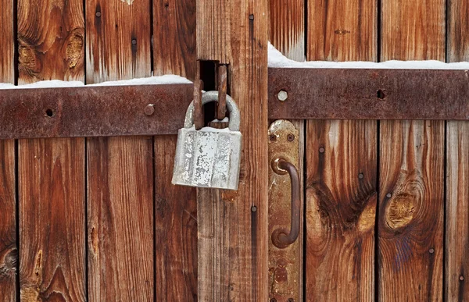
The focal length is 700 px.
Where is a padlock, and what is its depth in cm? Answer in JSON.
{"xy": [209, 151], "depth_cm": 83.9}
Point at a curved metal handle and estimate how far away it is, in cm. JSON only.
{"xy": [294, 231], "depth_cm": 92.3}
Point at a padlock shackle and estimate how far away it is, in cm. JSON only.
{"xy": [215, 98], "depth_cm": 88.6}
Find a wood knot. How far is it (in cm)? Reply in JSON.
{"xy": [74, 48], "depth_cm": 100.4}
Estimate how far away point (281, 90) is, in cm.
94.7
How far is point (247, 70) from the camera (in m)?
0.926
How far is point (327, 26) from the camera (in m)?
0.981
